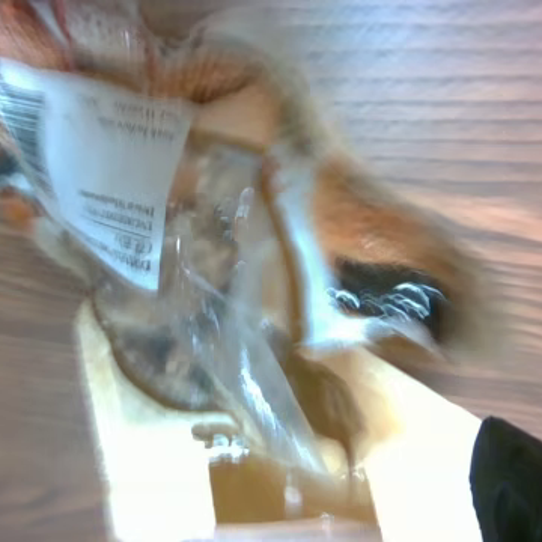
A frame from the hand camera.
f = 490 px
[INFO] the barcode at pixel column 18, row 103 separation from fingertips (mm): 128
